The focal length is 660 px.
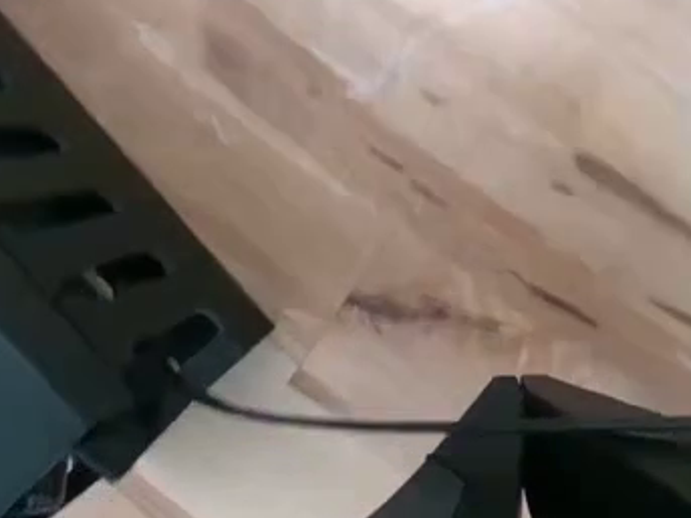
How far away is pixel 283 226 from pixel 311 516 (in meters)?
0.065

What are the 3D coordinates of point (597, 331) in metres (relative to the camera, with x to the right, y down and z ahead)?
(0.046, 0.013, 0.113)

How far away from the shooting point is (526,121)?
0.110 metres

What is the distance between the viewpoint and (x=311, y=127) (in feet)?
0.406

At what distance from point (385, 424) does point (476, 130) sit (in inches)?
2.43

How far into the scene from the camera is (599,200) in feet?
0.354

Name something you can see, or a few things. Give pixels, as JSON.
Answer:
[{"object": "thin black strand", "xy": [339, 424]}]

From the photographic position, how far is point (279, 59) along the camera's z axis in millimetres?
123

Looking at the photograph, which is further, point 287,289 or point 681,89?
point 287,289

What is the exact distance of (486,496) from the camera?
0.063m

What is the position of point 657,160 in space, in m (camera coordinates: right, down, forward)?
(0.052, -0.017, 0.103)

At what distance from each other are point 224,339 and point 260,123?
0.041m

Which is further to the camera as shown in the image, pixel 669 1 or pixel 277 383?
pixel 277 383

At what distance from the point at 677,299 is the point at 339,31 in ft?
0.250

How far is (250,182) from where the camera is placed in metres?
0.131

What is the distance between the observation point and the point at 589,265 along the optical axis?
111 millimetres

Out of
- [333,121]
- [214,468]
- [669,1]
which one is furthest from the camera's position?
[214,468]

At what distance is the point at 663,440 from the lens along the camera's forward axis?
7.0 cm
